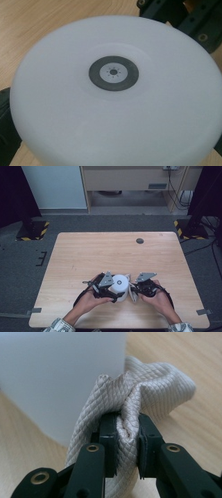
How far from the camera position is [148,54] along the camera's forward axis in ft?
0.248

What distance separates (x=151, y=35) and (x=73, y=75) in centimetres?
3.7

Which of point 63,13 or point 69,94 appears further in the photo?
point 63,13

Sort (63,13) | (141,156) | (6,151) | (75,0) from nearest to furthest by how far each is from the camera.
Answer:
1. (141,156)
2. (6,151)
3. (63,13)
4. (75,0)

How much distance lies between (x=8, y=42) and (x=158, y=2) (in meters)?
0.220

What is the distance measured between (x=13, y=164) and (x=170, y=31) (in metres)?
0.165

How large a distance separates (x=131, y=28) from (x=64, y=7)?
11.42 inches

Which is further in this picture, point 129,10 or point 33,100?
point 129,10

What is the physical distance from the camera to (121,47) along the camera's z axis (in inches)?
3.04

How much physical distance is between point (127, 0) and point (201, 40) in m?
0.254

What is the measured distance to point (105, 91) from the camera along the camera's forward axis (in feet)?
0.208

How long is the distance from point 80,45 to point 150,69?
0.029 meters

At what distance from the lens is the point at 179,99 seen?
63 mm

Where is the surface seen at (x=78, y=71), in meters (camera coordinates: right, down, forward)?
(-0.012, -0.004, 0.068)

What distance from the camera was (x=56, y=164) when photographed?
5.1 centimetres

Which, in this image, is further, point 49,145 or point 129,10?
point 129,10

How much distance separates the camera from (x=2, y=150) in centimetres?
6.9

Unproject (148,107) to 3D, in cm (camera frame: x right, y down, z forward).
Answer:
(1.1, 0.7, 6.1)

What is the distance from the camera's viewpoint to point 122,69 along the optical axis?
0.069m

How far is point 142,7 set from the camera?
16.3cm

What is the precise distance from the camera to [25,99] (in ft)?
0.197

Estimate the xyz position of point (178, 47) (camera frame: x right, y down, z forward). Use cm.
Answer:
(2.6, -1.4, 7.8)

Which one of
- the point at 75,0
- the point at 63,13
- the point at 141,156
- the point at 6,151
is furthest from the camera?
the point at 75,0
